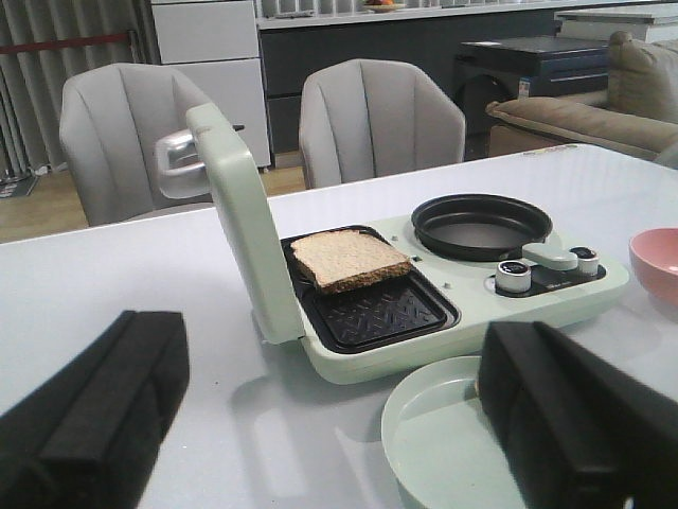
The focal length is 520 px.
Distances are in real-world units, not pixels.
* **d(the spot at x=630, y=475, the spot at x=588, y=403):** 1.3cm
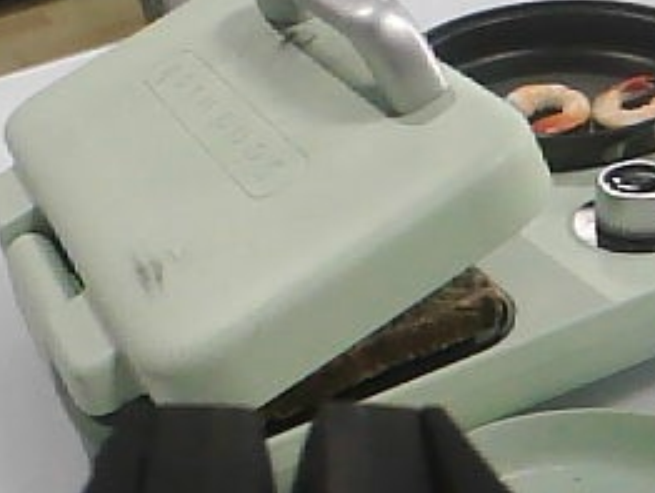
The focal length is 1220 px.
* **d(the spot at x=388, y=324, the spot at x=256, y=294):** 5.5cm
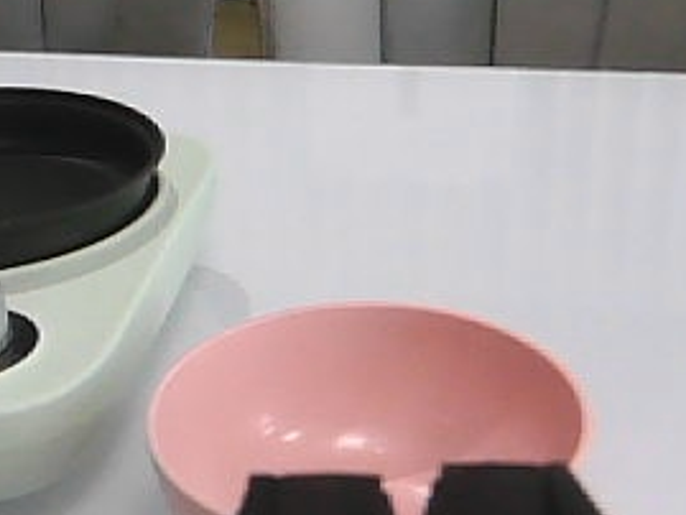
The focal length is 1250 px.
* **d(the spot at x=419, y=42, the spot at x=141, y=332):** 94.0cm
